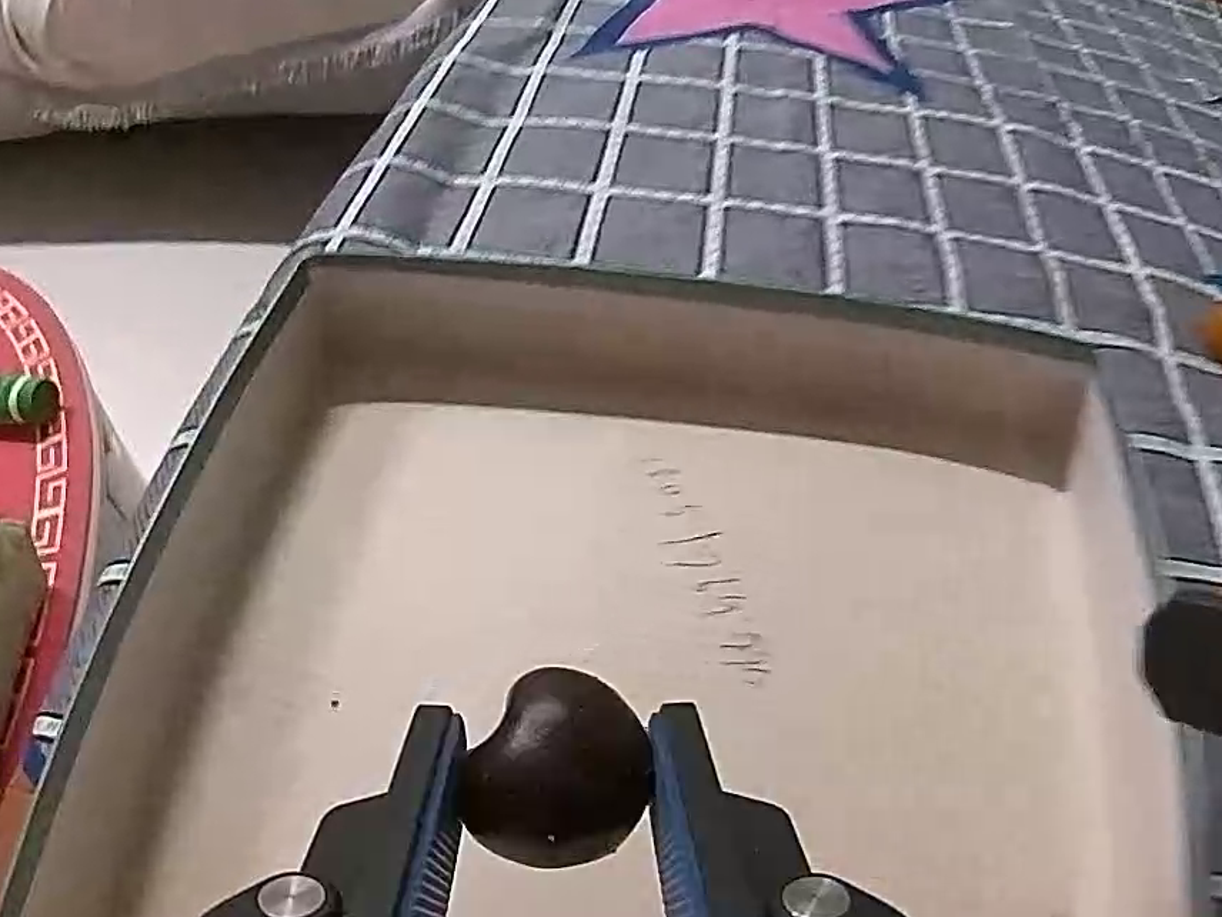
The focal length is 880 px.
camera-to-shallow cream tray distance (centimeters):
21
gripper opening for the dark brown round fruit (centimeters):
2
